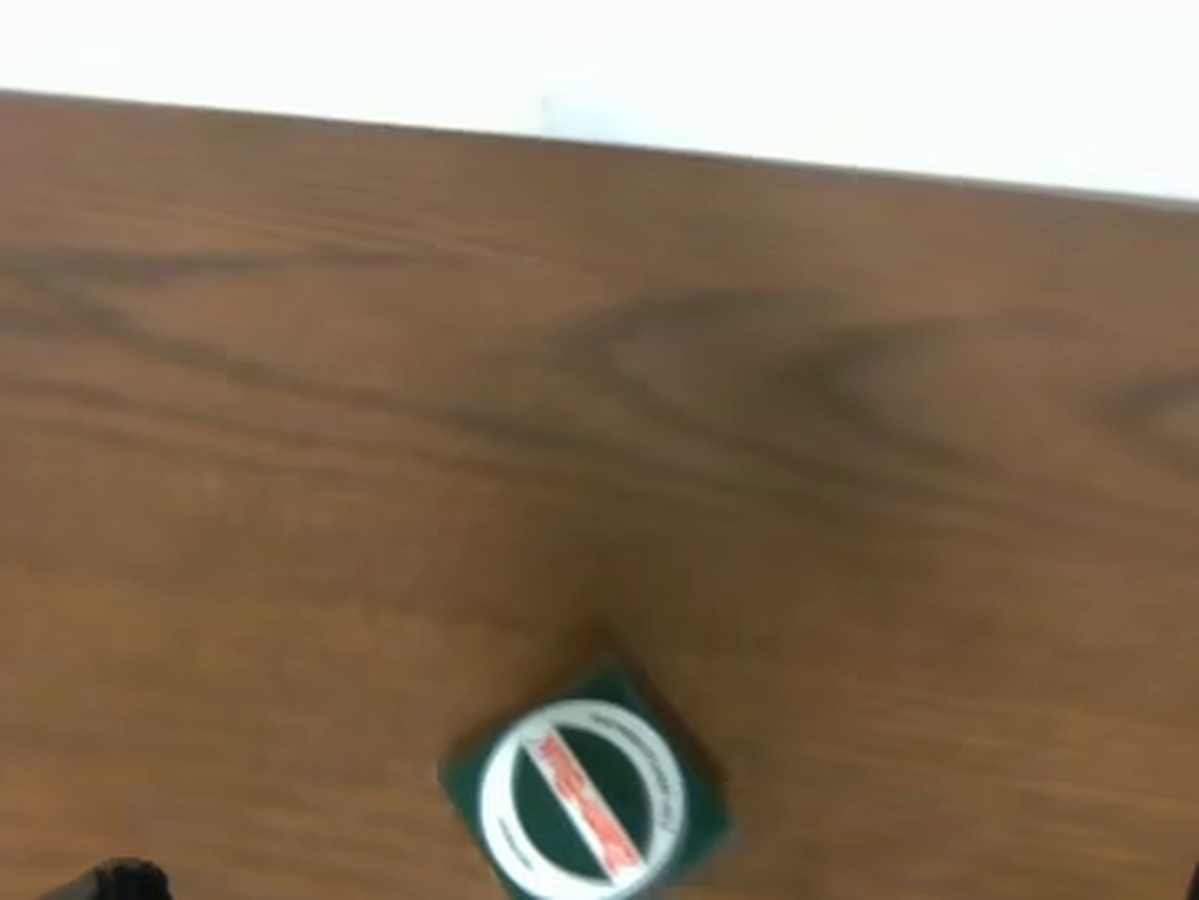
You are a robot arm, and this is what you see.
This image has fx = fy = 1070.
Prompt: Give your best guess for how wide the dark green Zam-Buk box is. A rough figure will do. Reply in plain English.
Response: My estimate is 61 mm.

